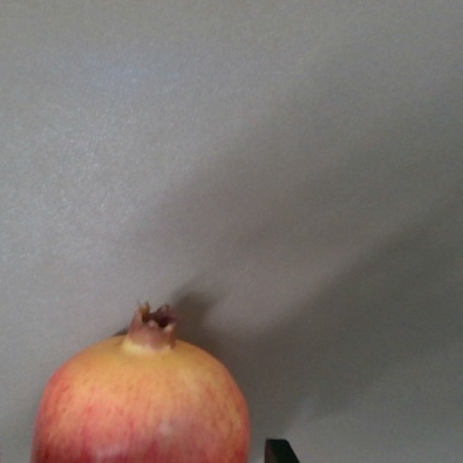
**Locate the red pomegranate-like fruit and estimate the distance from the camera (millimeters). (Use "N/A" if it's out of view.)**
(140, 457), 126 millimetres

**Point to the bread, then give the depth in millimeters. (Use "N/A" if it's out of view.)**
N/A

